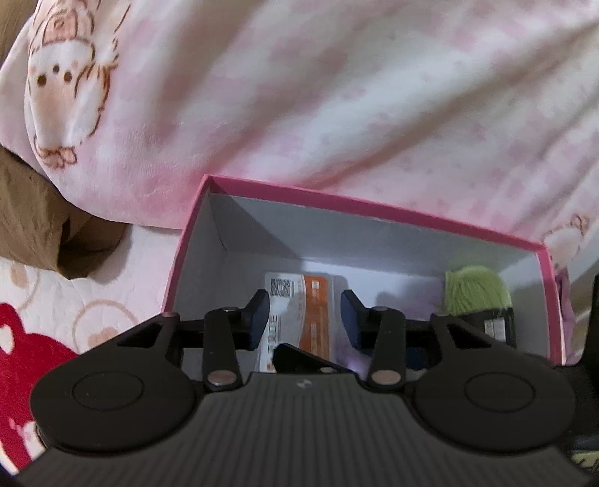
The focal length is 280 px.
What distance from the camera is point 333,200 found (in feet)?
0.537

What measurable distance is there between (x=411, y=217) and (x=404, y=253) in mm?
55

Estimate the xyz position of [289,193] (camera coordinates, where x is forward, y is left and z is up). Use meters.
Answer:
(0.161, 0.008, 0.022)

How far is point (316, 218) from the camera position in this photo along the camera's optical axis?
7.15 inches

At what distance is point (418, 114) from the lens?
0.483 feet

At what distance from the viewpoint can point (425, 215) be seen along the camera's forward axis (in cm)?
16.7

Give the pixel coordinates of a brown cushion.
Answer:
[33,217]

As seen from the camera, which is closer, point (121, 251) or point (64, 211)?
point (64, 211)

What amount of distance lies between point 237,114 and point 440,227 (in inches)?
5.86

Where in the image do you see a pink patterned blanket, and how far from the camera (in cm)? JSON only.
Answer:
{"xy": [299, 94], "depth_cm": 14.1}

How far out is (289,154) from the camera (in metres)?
0.166

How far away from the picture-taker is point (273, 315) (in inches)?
7.55

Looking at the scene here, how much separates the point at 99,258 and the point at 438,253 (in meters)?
0.304

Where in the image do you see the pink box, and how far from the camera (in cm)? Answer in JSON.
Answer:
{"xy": [374, 210], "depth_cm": 16.8}

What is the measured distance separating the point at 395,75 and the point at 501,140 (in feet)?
0.314

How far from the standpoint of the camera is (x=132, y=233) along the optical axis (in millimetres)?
237

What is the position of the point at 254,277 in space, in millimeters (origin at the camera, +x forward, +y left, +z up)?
(238, 41, -39)

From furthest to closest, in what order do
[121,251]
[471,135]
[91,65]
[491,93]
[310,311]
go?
[121,251]
[310,311]
[471,135]
[491,93]
[91,65]

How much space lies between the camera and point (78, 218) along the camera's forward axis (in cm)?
18.6

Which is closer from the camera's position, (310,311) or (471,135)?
(471,135)
